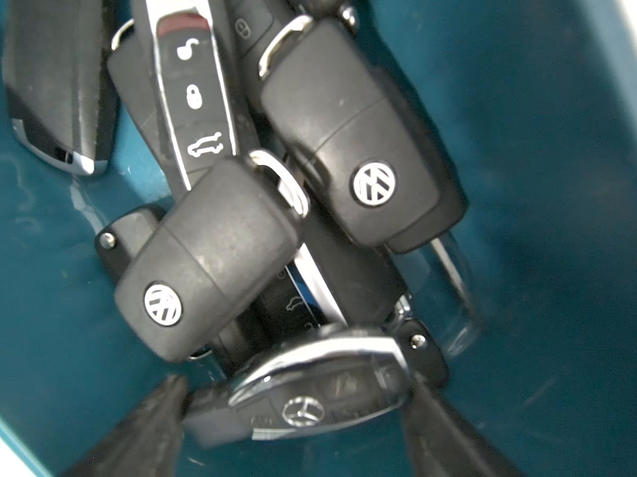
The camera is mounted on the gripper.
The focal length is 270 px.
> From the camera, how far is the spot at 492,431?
~10 cm
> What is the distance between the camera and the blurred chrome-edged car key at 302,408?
~8 cm
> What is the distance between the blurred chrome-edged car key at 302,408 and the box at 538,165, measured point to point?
~10 cm
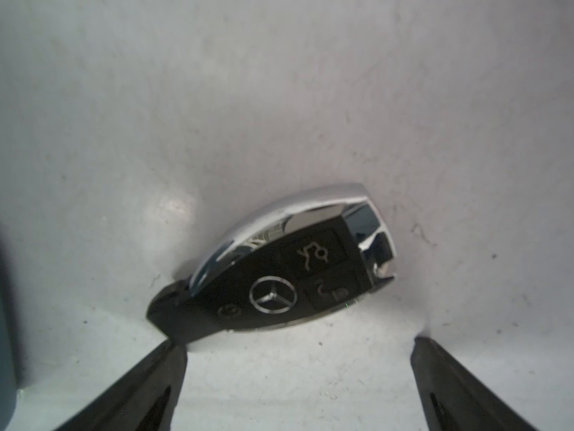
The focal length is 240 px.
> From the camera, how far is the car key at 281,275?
~7 cm
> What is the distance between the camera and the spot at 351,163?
~6 cm
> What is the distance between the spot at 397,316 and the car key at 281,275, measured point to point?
~5 cm
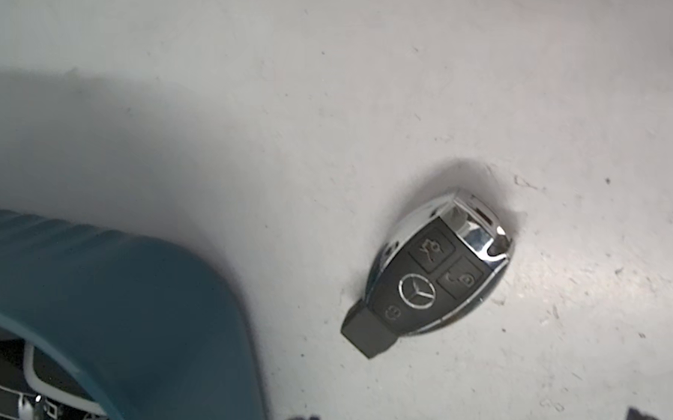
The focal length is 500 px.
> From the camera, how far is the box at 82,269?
~21 cm
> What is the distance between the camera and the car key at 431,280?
~16 cm
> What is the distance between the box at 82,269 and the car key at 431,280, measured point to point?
~12 cm
